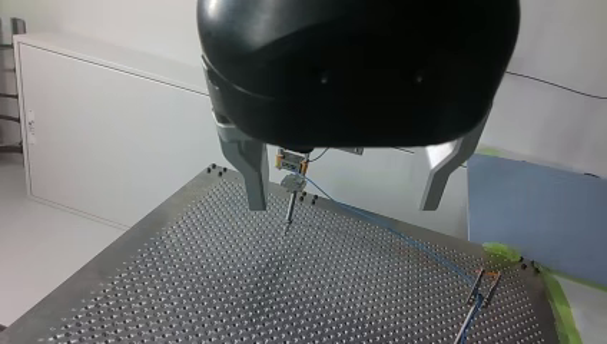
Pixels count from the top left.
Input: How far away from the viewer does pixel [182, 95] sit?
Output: about 158 centimeters
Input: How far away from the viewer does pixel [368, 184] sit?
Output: about 154 centimeters
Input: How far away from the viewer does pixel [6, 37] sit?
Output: about 195 centimeters
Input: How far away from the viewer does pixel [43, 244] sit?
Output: about 174 centimeters
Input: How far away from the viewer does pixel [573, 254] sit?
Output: about 109 centimeters
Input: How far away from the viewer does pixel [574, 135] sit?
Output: about 152 centimeters
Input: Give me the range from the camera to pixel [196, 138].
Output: about 164 centimeters
